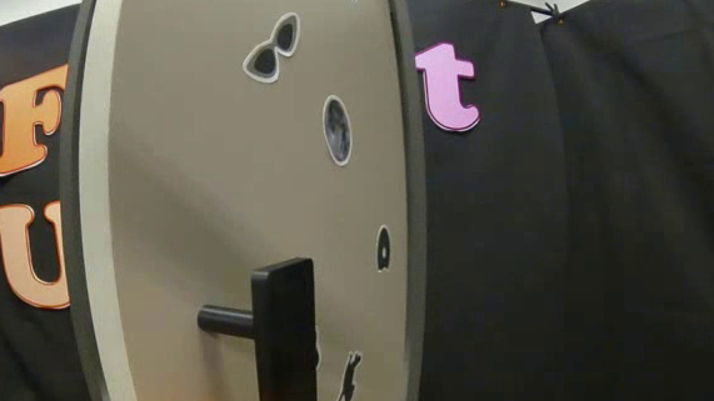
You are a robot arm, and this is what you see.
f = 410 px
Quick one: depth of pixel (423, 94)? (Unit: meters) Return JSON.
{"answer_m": 0.993}

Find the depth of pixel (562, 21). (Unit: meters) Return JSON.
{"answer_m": 1.060}

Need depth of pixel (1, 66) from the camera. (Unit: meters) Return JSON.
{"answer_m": 0.728}

